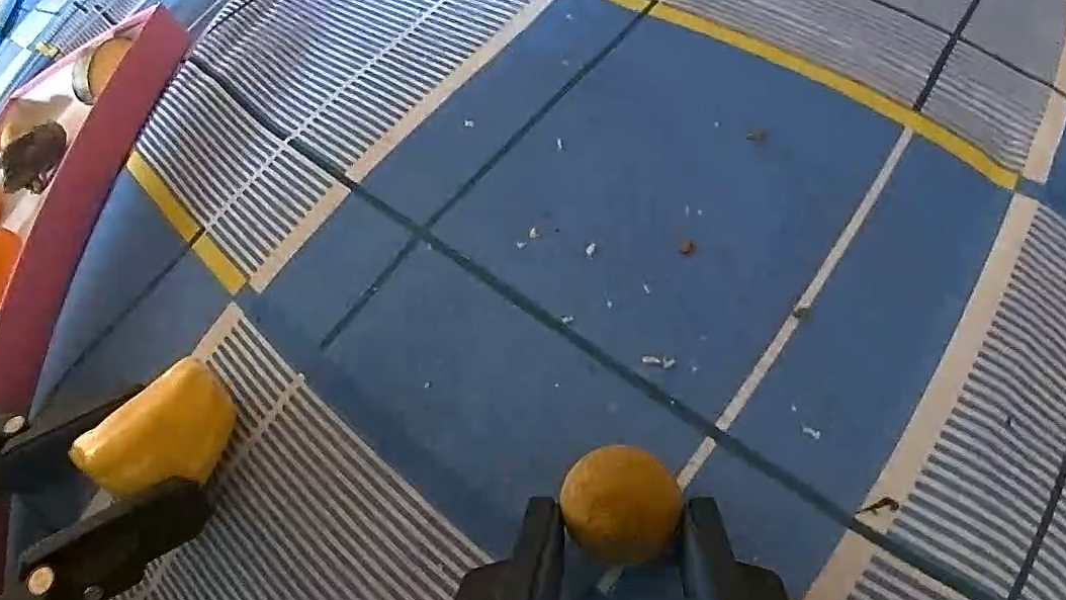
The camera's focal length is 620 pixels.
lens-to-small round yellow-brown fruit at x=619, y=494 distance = 11.2 centimeters.
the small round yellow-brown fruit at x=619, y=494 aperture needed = 2.3 centimeters.
